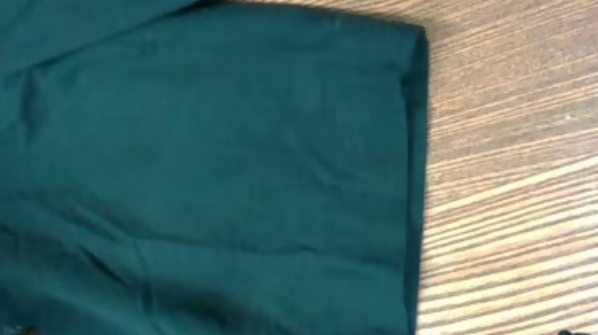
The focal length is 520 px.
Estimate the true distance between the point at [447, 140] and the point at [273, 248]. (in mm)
133
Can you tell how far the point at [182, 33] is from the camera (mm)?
339
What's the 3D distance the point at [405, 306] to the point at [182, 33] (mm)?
227
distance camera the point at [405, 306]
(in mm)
333
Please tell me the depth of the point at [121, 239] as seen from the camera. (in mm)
378
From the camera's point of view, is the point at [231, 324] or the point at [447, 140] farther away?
point at [231, 324]
